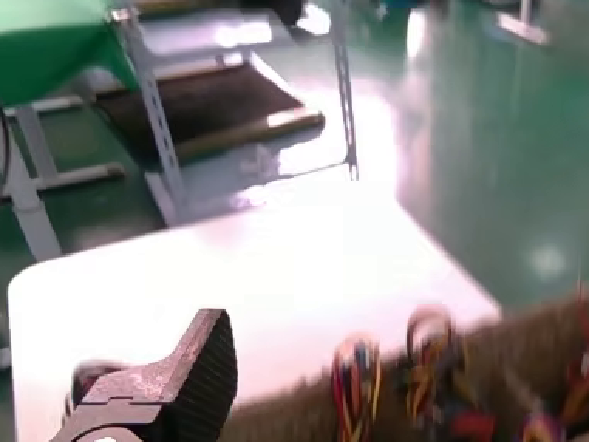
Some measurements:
1. Camera-to-surface at [481, 246] range?
(1) 3.79m
(2) 2.12m
(3) 12.12m
(4) 6.78m
(2) 2.12m
2. Please report the distance between the lens and the surface at [588, 124].
(1) 4.12m
(2) 2.73m
(3) 1.80m
(4) 6.23m
(2) 2.73m
3. From the camera's viewpoint, is the surface at [322, 47] closer in than the surface at [343, 431]?
(1) No
(2) Yes
(1) No
4. what depth is the surface at [129, 340] at
(1) 1.32m
(2) 0.89m
(3) 1.94m
(2) 0.89m
5. distance camera the surface at [561, 291]
(1) 7.10m
(2) 3.64m
(3) 1.87m
(3) 1.87m
6. Find out if the surface at [243, 197] is farther than 1m from the camera
(1) No
(2) Yes
(2) Yes
7. What is the true 3D distance from the surface at [588, 124] to the surface at [481, 246]?
(1) 3.51m
(2) 1.01m
(3) 1.53m
(4) 2.32m
(2) 1.01m
